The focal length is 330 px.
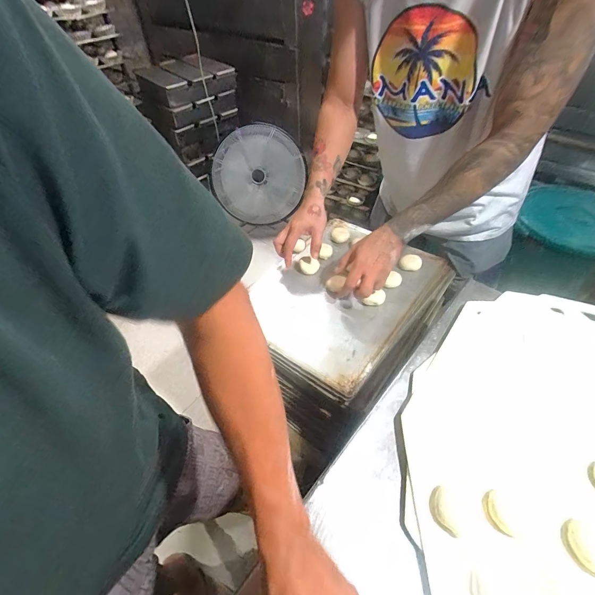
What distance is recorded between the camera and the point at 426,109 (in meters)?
0.65

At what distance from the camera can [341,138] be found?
0.86 metres

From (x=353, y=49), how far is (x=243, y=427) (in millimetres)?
800

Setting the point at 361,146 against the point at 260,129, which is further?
the point at 260,129

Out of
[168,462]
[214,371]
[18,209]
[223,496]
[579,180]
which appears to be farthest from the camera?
[579,180]

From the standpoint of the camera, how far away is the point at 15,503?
175 millimetres

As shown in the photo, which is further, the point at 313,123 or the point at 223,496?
the point at 313,123

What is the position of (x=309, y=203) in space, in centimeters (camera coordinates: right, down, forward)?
(2.7, -20.3, 70.6)

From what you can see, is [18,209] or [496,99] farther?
[496,99]

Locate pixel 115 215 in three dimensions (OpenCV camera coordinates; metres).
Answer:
(-0.094, -0.042, 0.168)

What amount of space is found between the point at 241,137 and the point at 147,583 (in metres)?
1.78

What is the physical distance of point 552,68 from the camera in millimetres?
476

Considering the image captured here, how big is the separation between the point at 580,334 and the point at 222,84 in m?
1.77

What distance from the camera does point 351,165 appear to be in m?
1.66

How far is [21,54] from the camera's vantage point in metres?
0.13

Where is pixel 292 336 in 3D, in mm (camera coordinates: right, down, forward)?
(-9, 78, 651)

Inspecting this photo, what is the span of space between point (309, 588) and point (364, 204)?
1635 millimetres

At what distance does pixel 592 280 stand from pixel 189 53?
2117mm

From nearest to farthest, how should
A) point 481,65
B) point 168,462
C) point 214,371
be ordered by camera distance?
1. point 214,371
2. point 168,462
3. point 481,65

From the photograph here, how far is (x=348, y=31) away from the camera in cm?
66.9

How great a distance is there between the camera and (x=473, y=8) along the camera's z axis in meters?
0.55

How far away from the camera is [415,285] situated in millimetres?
742

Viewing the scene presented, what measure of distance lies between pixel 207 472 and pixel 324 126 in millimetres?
839
